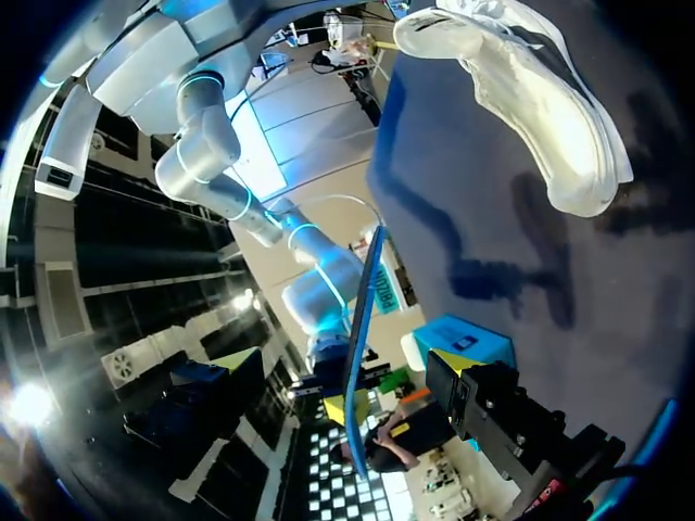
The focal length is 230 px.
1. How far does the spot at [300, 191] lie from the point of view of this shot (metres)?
2.12 m
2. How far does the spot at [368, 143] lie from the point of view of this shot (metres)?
2.14 m
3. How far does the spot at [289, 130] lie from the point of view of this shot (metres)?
2.12 m
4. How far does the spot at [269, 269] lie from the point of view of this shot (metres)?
2.25 m
